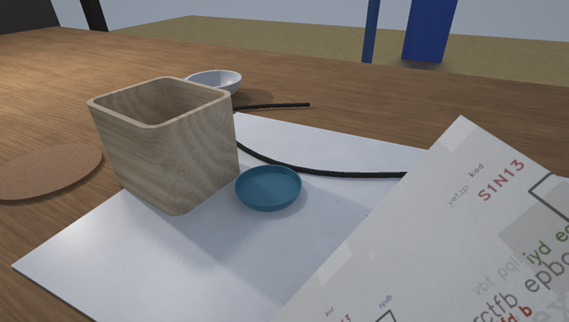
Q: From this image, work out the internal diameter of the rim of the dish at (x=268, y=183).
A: ~5.5 cm
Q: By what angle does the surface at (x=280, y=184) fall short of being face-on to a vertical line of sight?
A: ~0°
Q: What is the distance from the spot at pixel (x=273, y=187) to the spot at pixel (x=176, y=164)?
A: ~8.6 cm
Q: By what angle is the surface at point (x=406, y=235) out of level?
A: ~57°
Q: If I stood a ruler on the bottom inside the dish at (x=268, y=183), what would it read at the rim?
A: ~0.7 cm
